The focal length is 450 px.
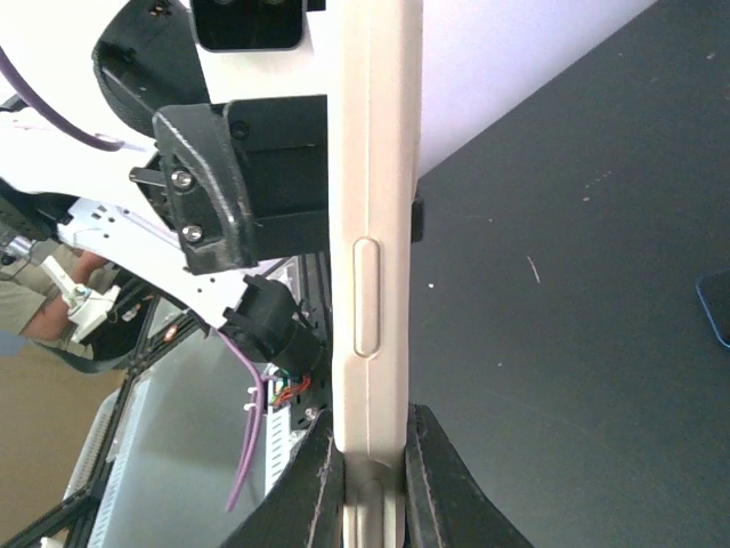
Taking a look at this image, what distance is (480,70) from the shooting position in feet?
2.392

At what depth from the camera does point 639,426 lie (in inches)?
12.76

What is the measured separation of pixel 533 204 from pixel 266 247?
0.429 meters

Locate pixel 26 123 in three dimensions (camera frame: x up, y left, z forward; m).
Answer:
(0.126, 0.277, 0.366)

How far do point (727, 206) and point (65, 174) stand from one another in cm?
56.2

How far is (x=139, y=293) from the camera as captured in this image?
1369 mm

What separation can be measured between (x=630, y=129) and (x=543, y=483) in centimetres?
41.1

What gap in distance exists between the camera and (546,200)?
52.9 cm

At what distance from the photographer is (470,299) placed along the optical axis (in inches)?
19.99

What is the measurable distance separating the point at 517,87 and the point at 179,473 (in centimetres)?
81.6

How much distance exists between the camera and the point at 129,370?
1.050 m

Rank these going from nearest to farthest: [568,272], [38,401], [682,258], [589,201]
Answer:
[682,258] → [568,272] → [589,201] → [38,401]

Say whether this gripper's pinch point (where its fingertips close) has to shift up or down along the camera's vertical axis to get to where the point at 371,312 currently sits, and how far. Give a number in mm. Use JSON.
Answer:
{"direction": "up", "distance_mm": 28}

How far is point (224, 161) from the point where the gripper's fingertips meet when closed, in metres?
0.096

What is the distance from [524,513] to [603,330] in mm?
167

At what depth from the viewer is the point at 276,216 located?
0.195 meters

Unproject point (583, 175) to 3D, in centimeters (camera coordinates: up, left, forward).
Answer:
(11.7, -25.9, 51.6)

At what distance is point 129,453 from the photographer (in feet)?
2.585

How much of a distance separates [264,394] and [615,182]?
20.18 inches

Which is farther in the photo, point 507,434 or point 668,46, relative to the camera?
point 668,46

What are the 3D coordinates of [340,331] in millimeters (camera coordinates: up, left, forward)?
(-9, 3, 72)

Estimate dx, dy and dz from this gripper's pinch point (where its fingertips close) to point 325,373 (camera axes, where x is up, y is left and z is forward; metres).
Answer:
(-0.092, 0.047, 0.473)

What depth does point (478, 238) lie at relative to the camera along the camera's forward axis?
1.855ft

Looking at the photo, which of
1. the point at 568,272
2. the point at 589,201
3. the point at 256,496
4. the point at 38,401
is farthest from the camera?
the point at 38,401

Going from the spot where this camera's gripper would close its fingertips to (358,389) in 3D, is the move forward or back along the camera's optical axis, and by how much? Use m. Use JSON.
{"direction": "back", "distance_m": 0.022}

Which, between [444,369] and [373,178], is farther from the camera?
[444,369]

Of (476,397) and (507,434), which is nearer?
(507,434)
